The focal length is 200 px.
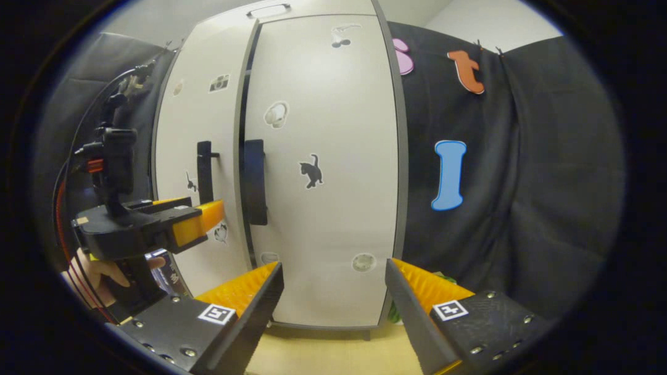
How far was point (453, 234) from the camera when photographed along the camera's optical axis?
2.217 feet

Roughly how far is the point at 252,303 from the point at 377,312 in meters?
0.36

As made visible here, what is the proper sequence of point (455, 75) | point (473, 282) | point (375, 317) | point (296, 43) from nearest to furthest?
point (296, 43), point (375, 317), point (455, 75), point (473, 282)

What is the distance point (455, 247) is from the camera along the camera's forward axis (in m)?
0.69

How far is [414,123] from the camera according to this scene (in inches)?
24.37

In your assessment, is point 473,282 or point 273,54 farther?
point 473,282

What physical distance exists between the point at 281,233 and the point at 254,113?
233 mm

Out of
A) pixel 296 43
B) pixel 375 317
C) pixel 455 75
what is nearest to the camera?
pixel 296 43

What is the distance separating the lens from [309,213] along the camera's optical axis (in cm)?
30.5

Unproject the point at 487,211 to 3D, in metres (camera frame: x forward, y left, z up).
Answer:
(0.637, -0.647, -0.121)

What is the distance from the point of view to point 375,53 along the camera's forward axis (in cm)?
26.0

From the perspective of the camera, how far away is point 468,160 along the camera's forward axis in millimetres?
616

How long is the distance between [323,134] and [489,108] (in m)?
0.77

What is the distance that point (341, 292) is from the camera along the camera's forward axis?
1.067ft

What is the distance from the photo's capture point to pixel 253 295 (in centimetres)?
9.5

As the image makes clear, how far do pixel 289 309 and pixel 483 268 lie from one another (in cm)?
92.3

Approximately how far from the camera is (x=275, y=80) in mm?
280

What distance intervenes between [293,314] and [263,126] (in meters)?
0.43

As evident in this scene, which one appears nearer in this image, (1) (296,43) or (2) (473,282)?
(1) (296,43)

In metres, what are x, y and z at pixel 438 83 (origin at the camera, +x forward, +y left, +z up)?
(0.572, -0.400, 0.442)

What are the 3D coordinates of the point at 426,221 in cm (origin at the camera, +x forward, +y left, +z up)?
(68.0, -34.9, -14.6)

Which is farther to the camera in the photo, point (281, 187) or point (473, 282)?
point (473, 282)

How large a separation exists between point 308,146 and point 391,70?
7.91 inches
